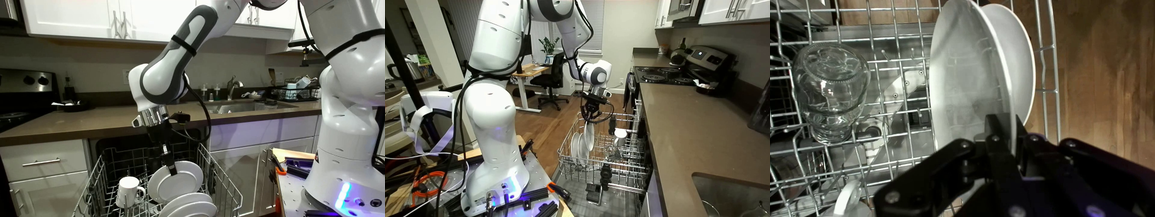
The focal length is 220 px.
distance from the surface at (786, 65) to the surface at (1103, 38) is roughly 1.31 m
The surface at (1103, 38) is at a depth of 1.14 m.
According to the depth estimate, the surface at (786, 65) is 0.35 m from the camera.
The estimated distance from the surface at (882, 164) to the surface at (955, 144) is 0.30 m.
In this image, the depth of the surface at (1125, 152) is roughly 1.24 m.
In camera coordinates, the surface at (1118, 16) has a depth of 1.15 m.
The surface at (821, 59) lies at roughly 0.24 m from the camera.
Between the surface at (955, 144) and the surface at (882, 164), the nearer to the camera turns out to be the surface at (955, 144).
